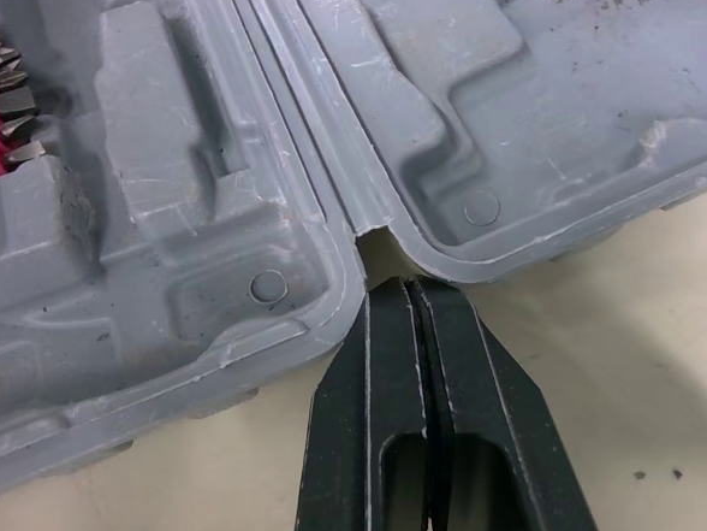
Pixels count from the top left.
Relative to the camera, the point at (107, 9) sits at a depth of 144 mm.
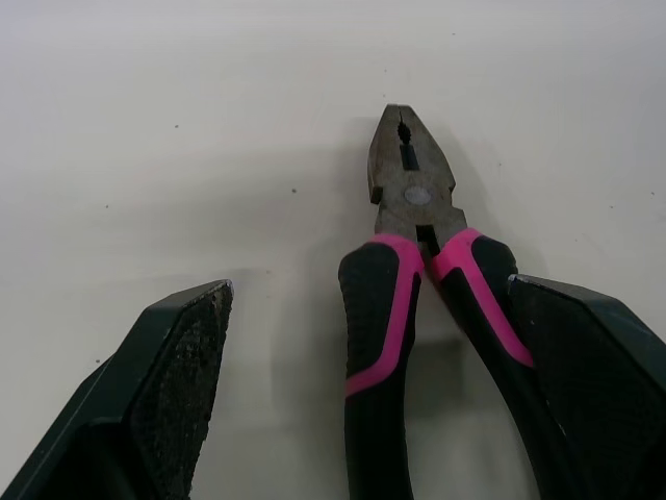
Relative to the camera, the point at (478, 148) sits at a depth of 152 mm.
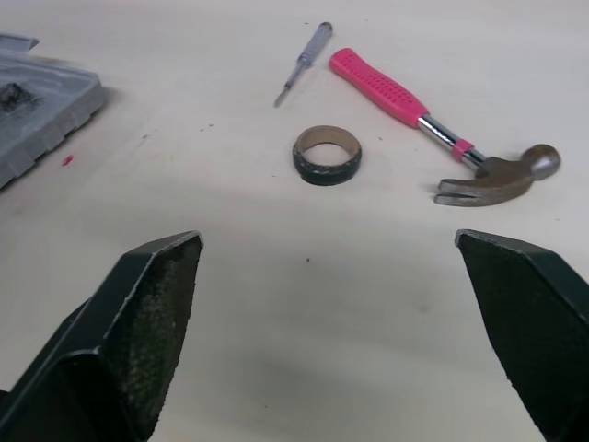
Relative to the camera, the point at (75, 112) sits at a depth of 236 mm.
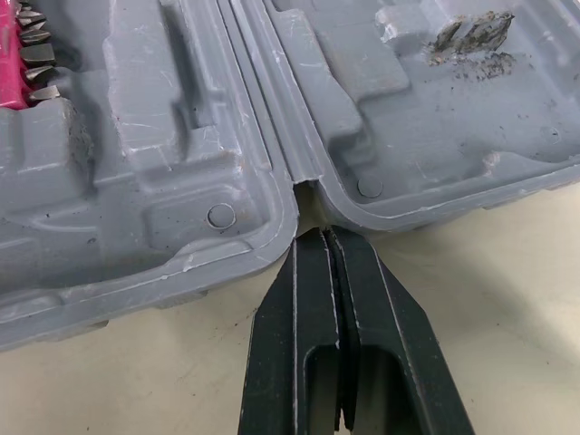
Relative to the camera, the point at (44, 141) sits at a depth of 91 mm.
